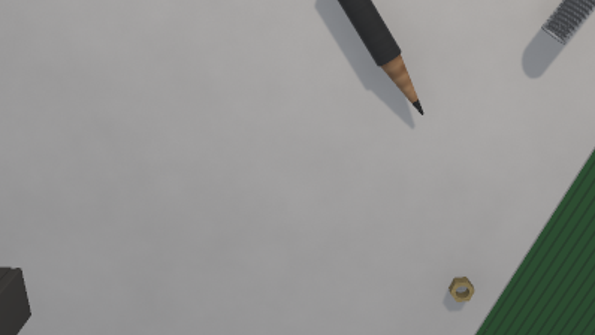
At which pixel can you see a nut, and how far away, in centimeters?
[465,293], 41.4 centimeters

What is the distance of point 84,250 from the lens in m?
0.427

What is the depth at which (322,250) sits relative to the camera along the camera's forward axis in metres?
0.415

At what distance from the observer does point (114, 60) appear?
0.385m

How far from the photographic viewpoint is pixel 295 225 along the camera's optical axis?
411mm

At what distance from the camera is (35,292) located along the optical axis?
17.29 inches

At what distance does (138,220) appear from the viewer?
1.369 feet

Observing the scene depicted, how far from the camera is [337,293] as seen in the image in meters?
0.424

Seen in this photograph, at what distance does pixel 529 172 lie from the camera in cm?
38.9

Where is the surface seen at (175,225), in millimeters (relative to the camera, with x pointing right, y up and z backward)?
(-72, -34, -416)

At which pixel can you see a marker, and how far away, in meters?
[372,30], 0.353 meters

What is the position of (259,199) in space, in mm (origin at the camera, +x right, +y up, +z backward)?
(-22, -19, -407)
